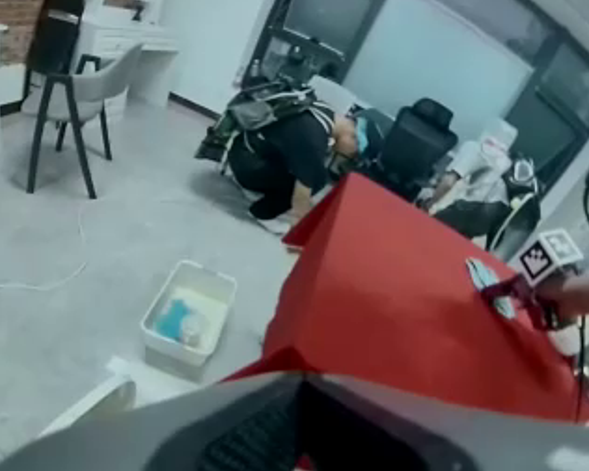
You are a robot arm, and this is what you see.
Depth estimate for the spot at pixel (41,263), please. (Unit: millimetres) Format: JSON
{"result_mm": 925}
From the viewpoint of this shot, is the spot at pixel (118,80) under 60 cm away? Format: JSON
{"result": false}
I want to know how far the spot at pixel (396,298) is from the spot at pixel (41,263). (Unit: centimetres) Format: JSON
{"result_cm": 129.8}
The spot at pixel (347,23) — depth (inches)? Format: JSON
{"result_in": 93.3}
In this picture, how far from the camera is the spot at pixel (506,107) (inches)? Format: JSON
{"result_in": 92.6}
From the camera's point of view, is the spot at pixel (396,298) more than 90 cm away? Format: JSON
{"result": false}
